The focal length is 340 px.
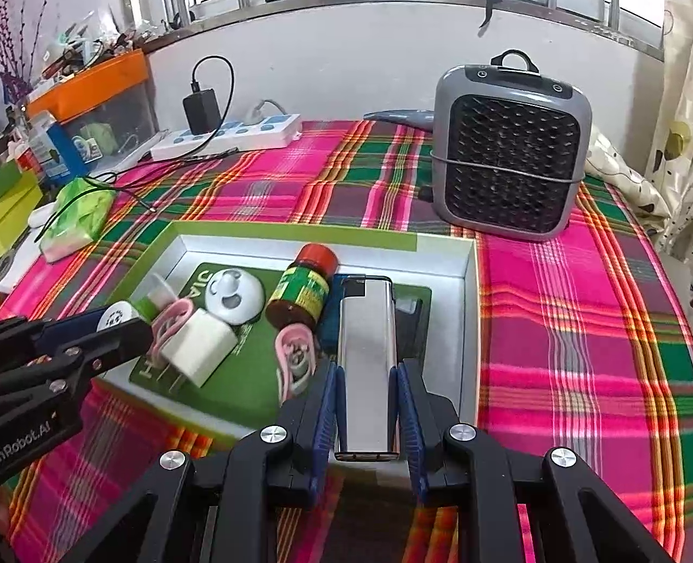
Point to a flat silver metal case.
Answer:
[367, 350]

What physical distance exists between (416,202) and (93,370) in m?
0.27

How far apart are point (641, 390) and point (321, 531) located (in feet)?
0.67

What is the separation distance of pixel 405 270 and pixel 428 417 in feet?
0.50

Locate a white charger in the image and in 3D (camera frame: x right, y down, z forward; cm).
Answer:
[199,342], at (-8.6, 3.5, 18.1)

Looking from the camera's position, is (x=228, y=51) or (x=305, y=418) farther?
(x=228, y=51)

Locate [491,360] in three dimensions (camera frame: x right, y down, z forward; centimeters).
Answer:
(8.3, 4.6, 17.7)

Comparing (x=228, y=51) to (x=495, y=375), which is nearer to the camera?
(x=495, y=375)

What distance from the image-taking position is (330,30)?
0.46 meters

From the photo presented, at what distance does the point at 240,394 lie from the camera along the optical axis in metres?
0.18

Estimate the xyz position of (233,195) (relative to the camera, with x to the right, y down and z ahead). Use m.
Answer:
(-0.120, -0.090, 0.332)

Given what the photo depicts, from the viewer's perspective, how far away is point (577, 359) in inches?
6.51

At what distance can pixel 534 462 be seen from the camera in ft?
0.21

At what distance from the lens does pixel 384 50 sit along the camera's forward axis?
18.72 inches

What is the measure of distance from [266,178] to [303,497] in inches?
13.45

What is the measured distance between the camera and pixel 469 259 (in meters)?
0.20

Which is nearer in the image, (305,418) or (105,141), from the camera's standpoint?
(305,418)

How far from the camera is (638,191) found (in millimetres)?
313

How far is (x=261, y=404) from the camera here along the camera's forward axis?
0.564ft
